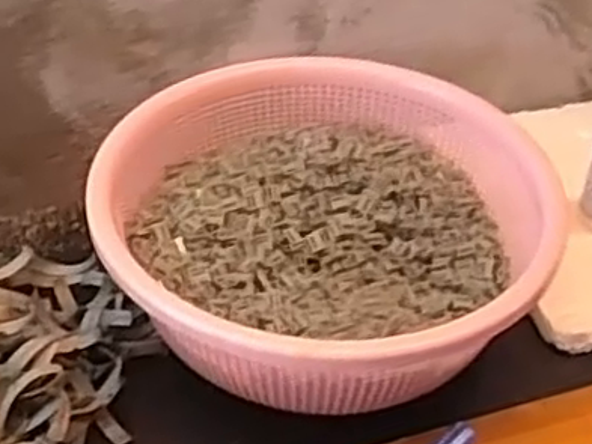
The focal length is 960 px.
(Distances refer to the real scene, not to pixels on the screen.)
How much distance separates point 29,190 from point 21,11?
0.468 ft

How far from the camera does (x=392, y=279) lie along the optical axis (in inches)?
24.27

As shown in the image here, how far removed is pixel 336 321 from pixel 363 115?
18.5 cm

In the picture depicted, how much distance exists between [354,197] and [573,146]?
0.768 feet

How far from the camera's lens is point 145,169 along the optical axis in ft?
2.033

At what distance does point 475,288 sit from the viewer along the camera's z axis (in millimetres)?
595

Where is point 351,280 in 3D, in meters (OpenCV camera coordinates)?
(0.035, 0.037, 0.612)

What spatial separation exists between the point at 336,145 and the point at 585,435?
0.799ft

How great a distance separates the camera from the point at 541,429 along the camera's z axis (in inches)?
22.50

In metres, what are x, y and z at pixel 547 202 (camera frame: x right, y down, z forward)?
(0.149, -0.012, 0.570)

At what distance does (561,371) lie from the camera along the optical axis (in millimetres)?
609

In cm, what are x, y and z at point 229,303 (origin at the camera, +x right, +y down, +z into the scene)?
(-3.8, 4.7, 55.4)

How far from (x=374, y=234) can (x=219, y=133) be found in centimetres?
13.0

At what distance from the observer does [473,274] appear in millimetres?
601

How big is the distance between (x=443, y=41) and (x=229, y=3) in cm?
17.1

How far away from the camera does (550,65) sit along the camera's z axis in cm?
74.8

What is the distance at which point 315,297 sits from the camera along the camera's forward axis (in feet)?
1.888

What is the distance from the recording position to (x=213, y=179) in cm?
61.9
